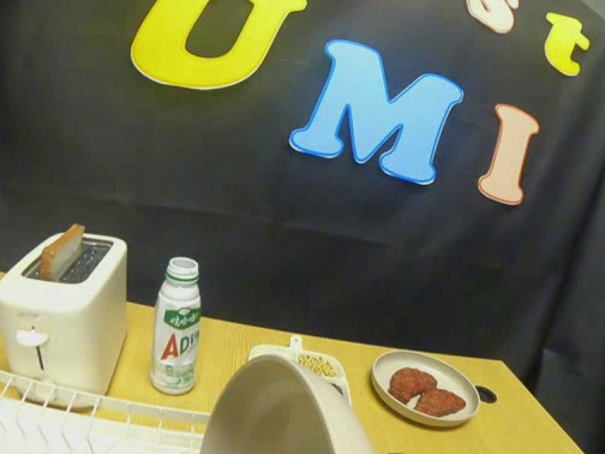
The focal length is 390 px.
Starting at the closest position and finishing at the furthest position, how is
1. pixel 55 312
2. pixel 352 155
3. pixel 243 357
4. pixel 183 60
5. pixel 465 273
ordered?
pixel 55 312
pixel 243 357
pixel 183 60
pixel 352 155
pixel 465 273

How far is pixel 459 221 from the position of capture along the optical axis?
3.030ft

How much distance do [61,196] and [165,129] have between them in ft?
0.880

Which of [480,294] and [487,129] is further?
[480,294]

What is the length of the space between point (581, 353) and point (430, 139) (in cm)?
83.4

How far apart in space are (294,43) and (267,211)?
0.420 metres

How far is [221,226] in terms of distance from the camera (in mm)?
818

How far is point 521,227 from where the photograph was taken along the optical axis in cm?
96.3

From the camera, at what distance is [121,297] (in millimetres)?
499

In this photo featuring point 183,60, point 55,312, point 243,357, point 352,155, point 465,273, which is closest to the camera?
point 55,312

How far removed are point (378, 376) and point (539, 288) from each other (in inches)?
28.94

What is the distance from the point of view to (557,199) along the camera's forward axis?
96.8 cm

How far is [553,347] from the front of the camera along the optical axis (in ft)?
3.196

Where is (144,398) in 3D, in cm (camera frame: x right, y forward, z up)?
(-20.9, 42.1, -22.9)

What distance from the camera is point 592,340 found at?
2.846 ft

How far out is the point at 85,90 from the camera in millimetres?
680

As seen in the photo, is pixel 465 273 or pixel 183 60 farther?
pixel 465 273

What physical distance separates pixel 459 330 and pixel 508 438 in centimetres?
52.5

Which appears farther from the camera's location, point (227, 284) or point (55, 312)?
point (227, 284)

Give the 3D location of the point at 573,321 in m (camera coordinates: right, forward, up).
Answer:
(0.805, 0.940, -0.292)

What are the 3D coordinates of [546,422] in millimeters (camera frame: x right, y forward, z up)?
(456, 545, -408)

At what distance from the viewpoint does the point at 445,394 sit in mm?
563

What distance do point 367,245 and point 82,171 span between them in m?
0.665
